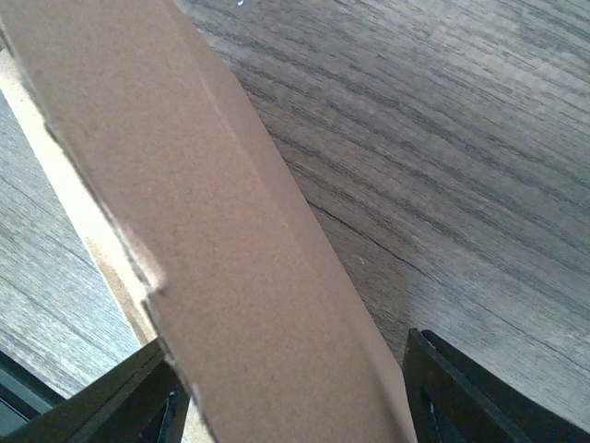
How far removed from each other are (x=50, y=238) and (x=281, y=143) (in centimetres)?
14.9

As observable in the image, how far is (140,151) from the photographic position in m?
0.075

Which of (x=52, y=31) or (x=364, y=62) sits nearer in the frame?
(x=52, y=31)

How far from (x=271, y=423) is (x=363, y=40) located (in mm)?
166

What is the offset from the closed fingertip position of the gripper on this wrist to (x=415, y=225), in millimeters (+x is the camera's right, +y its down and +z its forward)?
(57, -32, 77)

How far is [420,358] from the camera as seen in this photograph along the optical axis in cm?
8.8

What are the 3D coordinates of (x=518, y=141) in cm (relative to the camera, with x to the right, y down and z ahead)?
(10.2, -3.6, 16.1)

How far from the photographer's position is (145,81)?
0.081m

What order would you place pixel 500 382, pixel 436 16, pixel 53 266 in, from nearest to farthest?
pixel 500 382 < pixel 436 16 < pixel 53 266

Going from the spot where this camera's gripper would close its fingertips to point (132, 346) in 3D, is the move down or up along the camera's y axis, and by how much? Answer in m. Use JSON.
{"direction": "down", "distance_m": 0.037}

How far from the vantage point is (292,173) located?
7.12 inches

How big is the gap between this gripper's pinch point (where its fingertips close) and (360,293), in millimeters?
89

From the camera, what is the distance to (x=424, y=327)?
174mm

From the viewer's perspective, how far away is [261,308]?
0.077 meters

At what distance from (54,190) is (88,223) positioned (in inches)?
1.13

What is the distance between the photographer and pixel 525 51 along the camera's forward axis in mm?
159

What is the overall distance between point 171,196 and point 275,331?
36mm

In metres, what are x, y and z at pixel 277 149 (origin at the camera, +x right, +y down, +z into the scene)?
(-0.008, -0.036, 0.180)

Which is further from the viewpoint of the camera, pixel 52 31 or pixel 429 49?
pixel 429 49

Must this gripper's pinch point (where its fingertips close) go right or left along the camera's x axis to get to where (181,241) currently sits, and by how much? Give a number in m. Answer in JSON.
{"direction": "left", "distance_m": 0.024}

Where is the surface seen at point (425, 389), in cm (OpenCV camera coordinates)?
(3.2, 4.0, 8.6)

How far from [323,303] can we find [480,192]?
117mm

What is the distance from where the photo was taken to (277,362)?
0.076 metres

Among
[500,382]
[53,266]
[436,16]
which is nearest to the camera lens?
[500,382]

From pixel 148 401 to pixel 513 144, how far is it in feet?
0.567

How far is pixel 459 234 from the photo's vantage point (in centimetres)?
16.8
